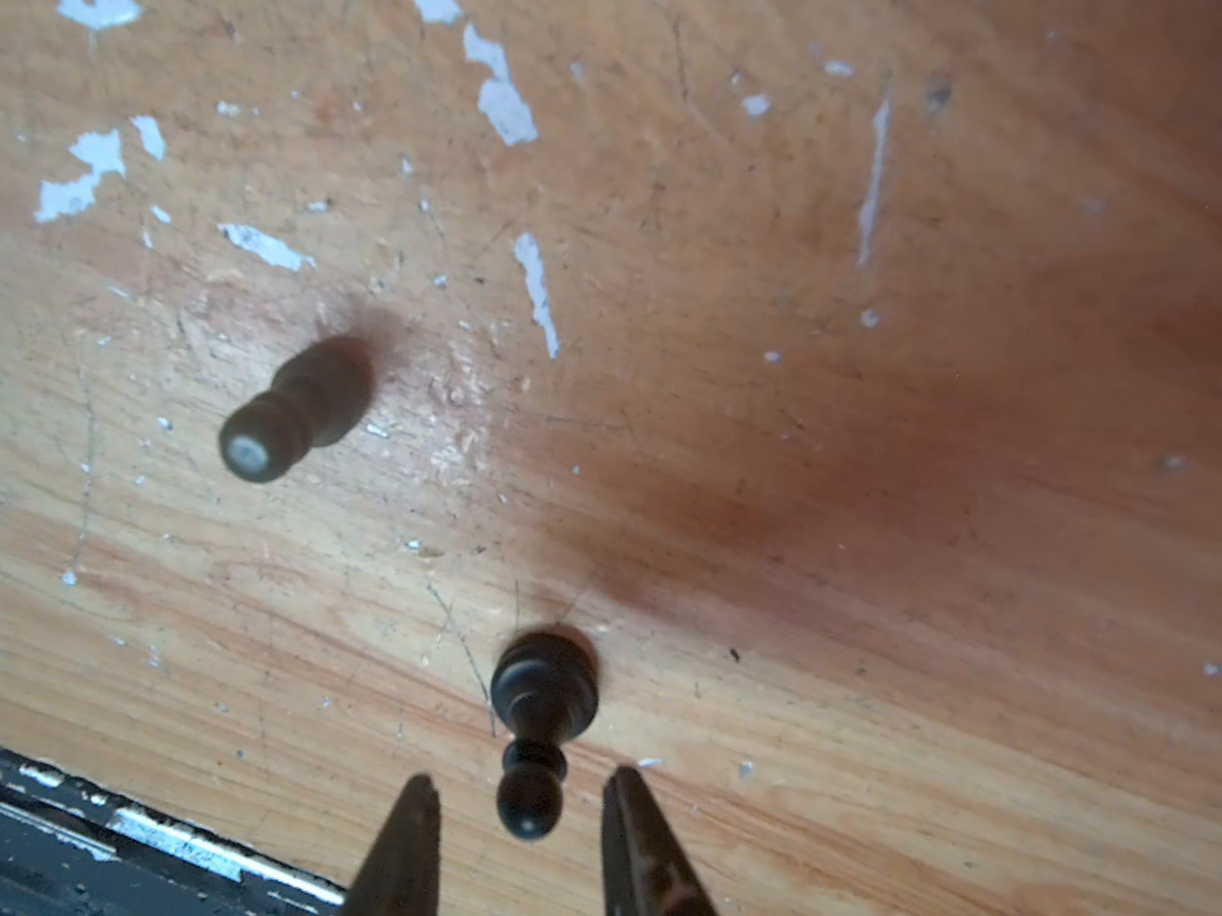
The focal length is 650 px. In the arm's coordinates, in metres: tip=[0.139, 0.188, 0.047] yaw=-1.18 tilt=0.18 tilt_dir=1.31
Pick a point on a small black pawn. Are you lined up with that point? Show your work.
Small black pawn: pixel (542, 690)
Going straight down, the gripper lands at: (551, 670)
Offset right in the picture: about -0.001 m
Offset up in the picture: about -0.003 m
Picture right, in the arm's axes = (cos(yaw), sin(yaw)) = (cos(-1.18), sin(-1.18)) = (0.381, -0.925)
Picture up, in the arm's axes = (-sin(yaw), cos(yaw)) = (0.925, 0.381)
Move = offset right * picture right + offset up * picture up = -0.001 * (0.381, -0.925) + (-0.003) * (0.925, 0.381) = (-0.003, 0.000) m
New position = tip + move = (0.139, 0.188) + (-0.003, 0.000) = (0.136, 0.188) m
Distance to move = sqrt((-0.003)^2 + 0.000^2) = 0.003 m
Lined up (within 0.02 m)? 0.003 < 0.02, so yes
